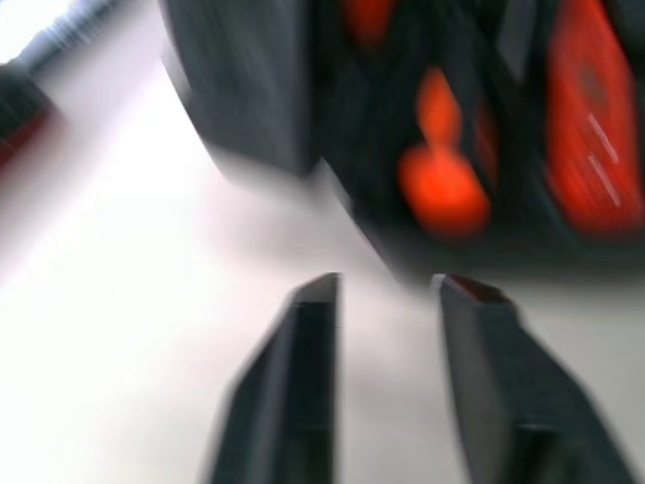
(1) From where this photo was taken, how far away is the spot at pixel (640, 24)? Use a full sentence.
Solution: From where the picture was taken, the spot at pixel (640, 24) is about 0.113 meters away.
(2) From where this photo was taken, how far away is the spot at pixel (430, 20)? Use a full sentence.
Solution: From where the picture was taken, the spot at pixel (430, 20) is about 0.119 meters away.
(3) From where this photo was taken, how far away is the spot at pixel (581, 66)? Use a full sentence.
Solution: From where the picture was taken, the spot at pixel (581, 66) is about 0.113 meters away.
